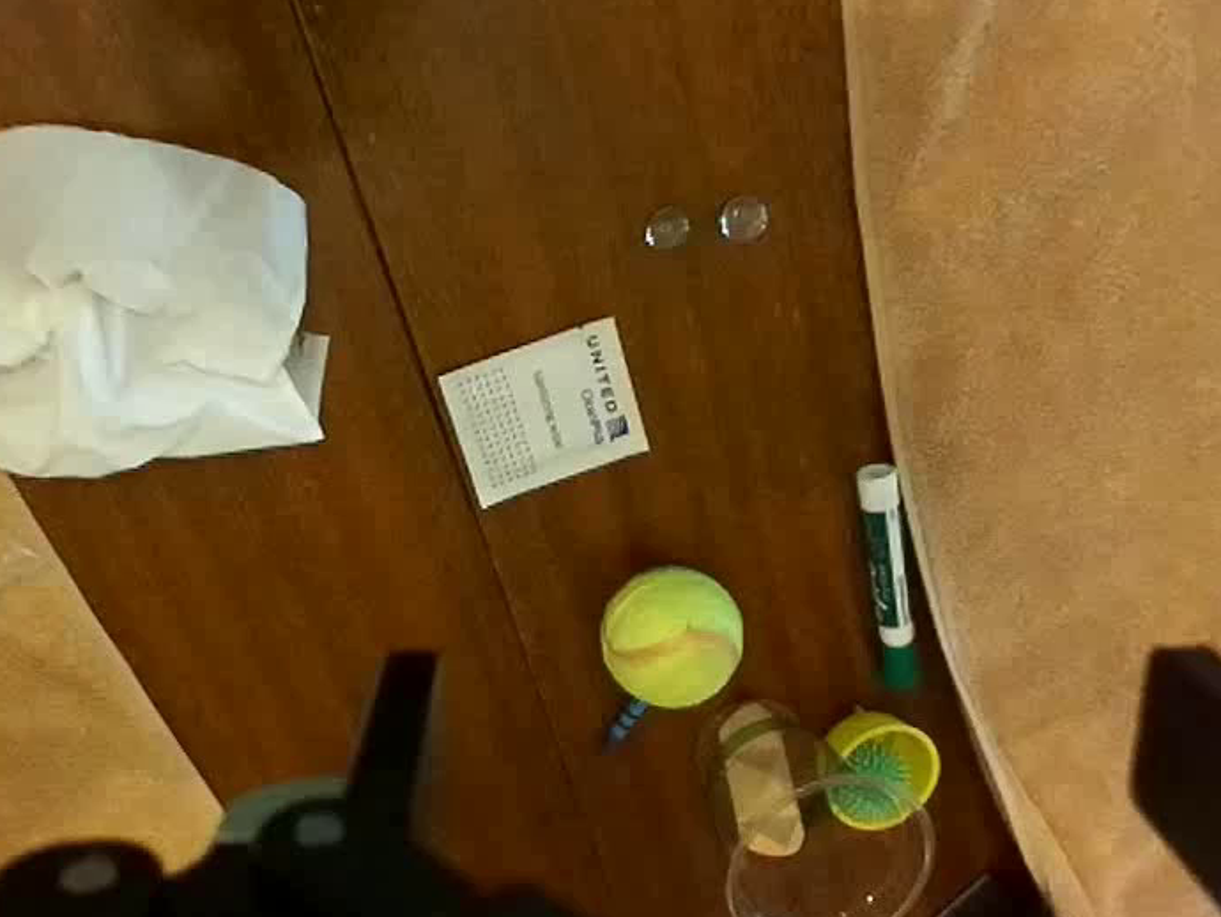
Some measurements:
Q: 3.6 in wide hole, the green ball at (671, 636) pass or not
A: yes
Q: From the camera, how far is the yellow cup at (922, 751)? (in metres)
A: It's 0.647 m away.
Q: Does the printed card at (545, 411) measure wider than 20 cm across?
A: no
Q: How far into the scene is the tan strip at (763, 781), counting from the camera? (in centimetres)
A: Roughly 60.4 cm from the viewpoint.
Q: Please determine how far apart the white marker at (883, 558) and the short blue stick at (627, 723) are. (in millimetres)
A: 146 mm
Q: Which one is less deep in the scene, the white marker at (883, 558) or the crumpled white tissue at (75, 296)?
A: The crumpled white tissue, it seems.
